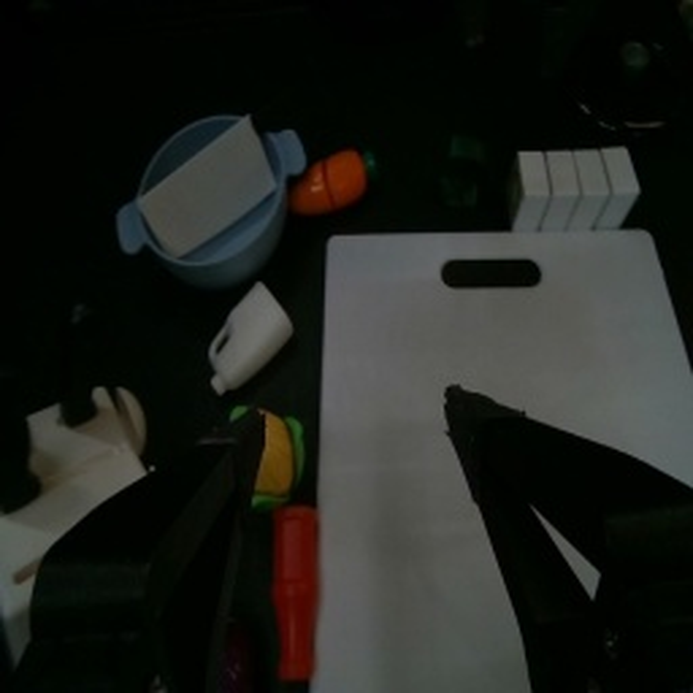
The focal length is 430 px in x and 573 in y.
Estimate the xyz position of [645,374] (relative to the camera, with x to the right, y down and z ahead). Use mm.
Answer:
(231, 15, 326)

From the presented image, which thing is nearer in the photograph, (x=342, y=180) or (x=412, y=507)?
(x=412, y=507)

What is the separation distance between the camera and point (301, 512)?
277 millimetres

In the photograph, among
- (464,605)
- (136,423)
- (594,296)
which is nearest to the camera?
(136,423)

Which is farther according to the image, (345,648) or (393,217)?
(393,217)

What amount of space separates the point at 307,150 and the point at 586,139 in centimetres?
27.7

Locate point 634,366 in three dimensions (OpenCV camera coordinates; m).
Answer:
(0.224, 0.010, 0.329)

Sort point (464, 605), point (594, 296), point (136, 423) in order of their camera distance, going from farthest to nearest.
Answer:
point (594, 296)
point (464, 605)
point (136, 423)

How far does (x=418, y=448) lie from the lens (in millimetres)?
319

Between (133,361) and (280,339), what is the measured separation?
13.2cm

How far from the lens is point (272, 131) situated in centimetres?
39.4

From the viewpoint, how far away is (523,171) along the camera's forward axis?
358 millimetres

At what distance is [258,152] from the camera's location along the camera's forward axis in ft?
1.28

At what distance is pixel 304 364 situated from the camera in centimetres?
35.0

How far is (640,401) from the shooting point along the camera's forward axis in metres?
0.32

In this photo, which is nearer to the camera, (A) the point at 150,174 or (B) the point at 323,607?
(B) the point at 323,607

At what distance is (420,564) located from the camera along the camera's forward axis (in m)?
0.29

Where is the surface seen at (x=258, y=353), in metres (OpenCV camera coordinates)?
(-0.070, 0.002, 0.334)

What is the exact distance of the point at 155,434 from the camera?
0.34 m

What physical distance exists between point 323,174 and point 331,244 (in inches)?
1.94

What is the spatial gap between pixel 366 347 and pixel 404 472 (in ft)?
0.27

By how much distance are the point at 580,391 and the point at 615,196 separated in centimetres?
12.9

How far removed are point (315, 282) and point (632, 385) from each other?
26.1 cm
